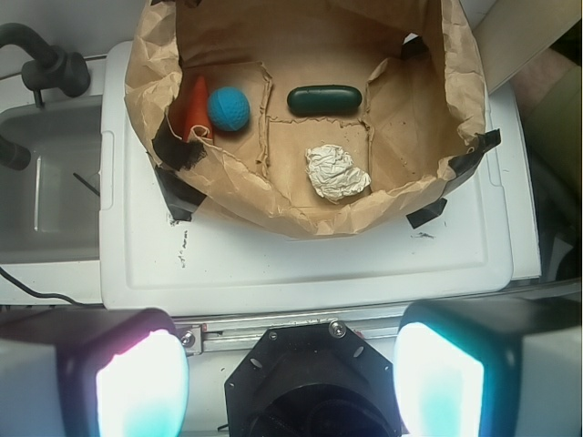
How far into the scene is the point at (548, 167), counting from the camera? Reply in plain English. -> Somewhere near 29.4 cm.
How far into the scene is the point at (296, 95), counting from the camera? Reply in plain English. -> Somewhere near 28.8 cm.
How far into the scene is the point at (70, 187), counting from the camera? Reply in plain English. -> Somewhere near 32.5 cm.
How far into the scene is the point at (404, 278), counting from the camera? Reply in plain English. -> Somewhere near 28.5 cm.
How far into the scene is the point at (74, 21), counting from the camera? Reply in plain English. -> Somewhere near 31.0 cm.
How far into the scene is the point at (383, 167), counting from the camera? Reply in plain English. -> Somewhere near 28.4 cm.
